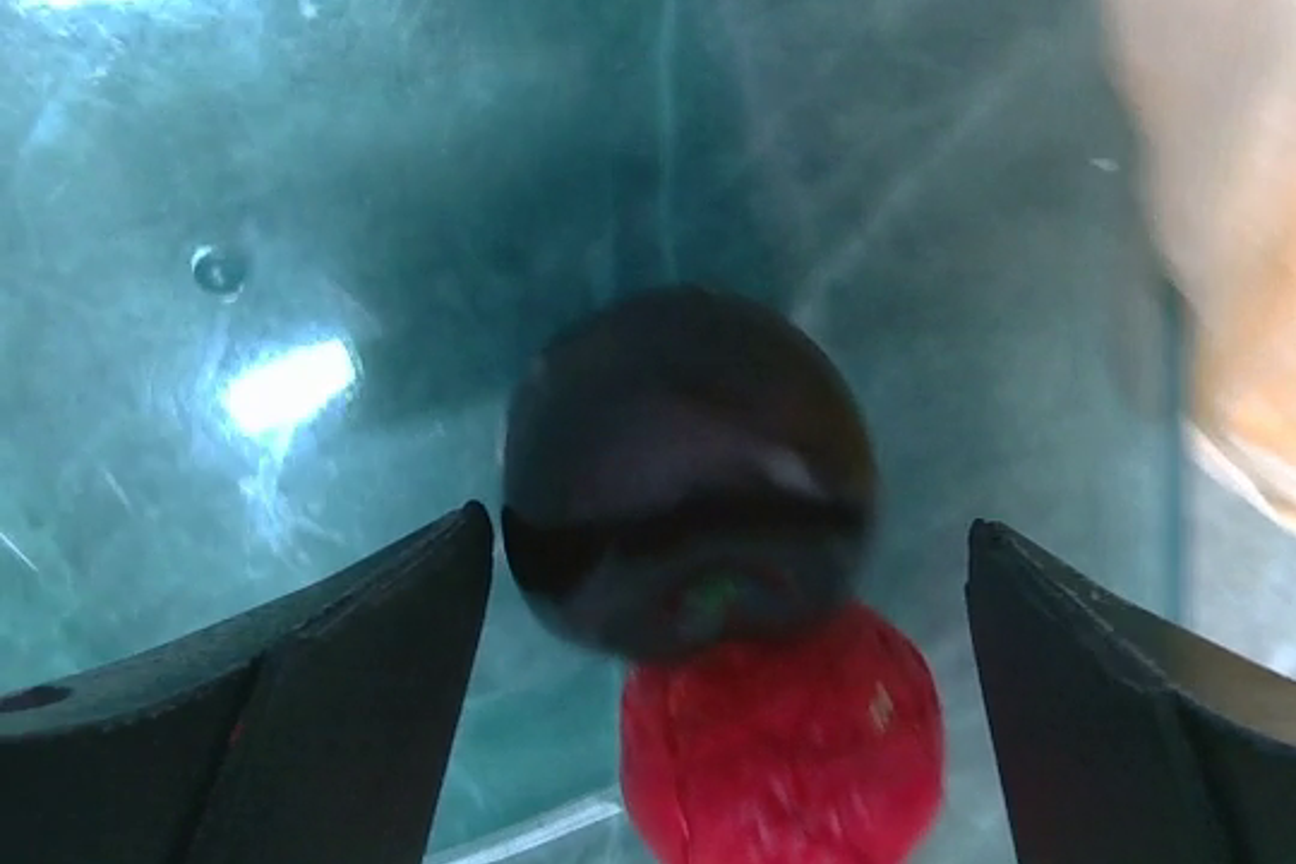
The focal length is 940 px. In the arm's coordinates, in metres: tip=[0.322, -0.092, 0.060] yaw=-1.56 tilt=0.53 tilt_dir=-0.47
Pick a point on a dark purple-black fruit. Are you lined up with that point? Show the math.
Dark purple-black fruit: at (690, 471)
Where the gripper would land: (727, 535)
Offset right in the image ≈ -0.007 m
Offset up in the image ≈ 0.016 m
Image right, in the arm's axes = (cos(yaw), sin(yaw)) = (cos(-1.56), sin(-1.56)) = (0.011, -1.000)
Image up, in the arm's axes = (-sin(yaw), cos(yaw)) = (1.000, 0.011)
Move = offset right × image right + offset up × image up = -0.007 × (0.011, -1.000) + 0.016 × (1.000, 0.011) = (0.016, 0.007) m
New position = tip + move = (0.322, -0.092) + (0.016, 0.007) = (0.338, -0.085) m
Distance to move = √(0.016² + 0.007²) = 0.017 m
Lined up (within 0.02 m)? 0.017 < 0.02, so yes
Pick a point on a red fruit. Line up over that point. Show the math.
Red fruit: at (781, 754)
Where the gripper would land: (727, 535)
Offset right in the image ≈ 0.008 m
Offset up in the image ≈ -0.041 m
Image right, in the arm's axes = (cos(yaw), sin(yaw)) = (cos(-1.56), sin(-1.56)) = (0.011, -1.000)
Image up, in the arm's axes = (-sin(yaw), cos(yaw)) = (1.000, 0.011)
Move = offset right × image right + offset up × image up = 0.008 × (0.011, -1.000) + (-0.041) × (1.000, 0.011) = (-0.041, -0.008) m
New position = tip + move = (0.322, -0.092) + (-0.041, -0.008) = (0.281, -0.100) m
Distance to move = √((-0.041)² + (-0.008)²) = 0.042 m
Lined up to begin with (within 0.02 m)? 0.042 ≥ 0.02, so no
